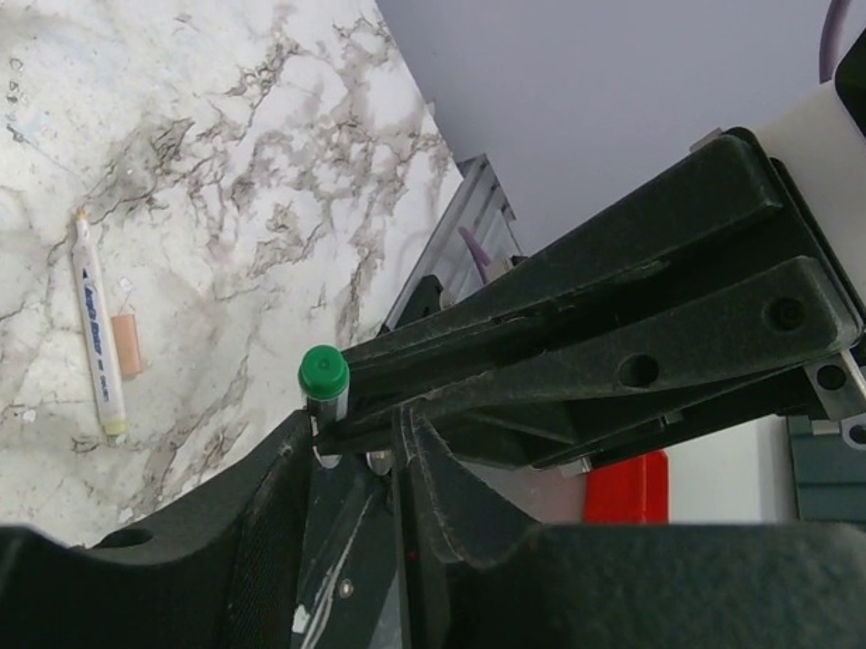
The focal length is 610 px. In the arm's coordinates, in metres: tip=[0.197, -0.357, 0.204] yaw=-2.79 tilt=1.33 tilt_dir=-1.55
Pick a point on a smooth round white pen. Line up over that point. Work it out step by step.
Smooth round white pen: pixel (88, 271)
Spot straight below the gripper: (344, 422)
Offset right in the image ≈ 0.021 m (as if seen from straight overhead; perspective puts the point's pixel left of the landing spot)
Offset up in the image ≈ 0.097 m
Image right, in the arm's axes = (cos(yaw), sin(yaw)) = (cos(-2.79), sin(-2.79)) = (-0.939, -0.344)
Image up, in the arm's axes = (-sin(yaw), cos(yaw)) = (0.344, -0.939)
Move = offset right × image right + offset up × image up = 0.021 × (-0.939, -0.344) + 0.097 × (0.344, -0.939) = (0.014, -0.098) m
Goal = tip + move = (0.197, -0.357) + (0.014, -0.098) = (0.211, -0.455) m
Length of the move = √(0.014² + (-0.098)²) = 0.099 m
Lined up before moving (within 0.02 m)? 0.099 ≥ 0.02, so no
